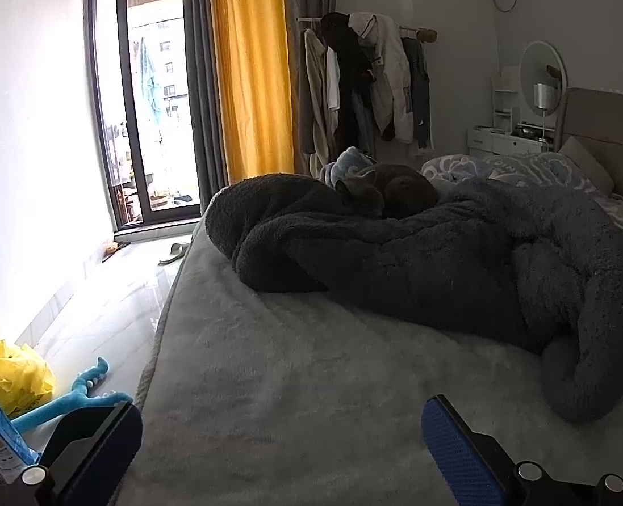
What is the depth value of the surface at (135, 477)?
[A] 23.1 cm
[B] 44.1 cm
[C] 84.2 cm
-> [A] 23.1 cm
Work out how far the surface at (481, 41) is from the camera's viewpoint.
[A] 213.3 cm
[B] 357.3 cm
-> [A] 213.3 cm
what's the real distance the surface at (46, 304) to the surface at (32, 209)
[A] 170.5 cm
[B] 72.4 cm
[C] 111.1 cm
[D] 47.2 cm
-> [D] 47.2 cm
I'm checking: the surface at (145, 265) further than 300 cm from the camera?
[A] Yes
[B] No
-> [B] No
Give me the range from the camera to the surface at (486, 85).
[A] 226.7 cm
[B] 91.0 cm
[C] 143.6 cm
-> [A] 226.7 cm
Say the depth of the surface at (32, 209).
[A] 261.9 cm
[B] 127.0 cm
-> [B] 127.0 cm
